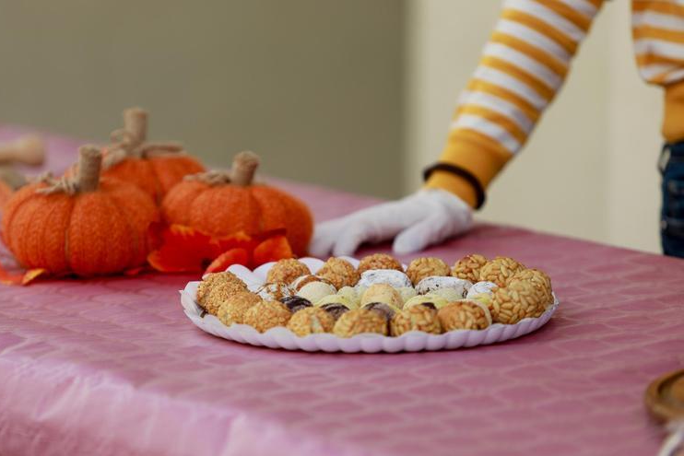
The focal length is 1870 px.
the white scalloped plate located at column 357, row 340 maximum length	0.3 metres
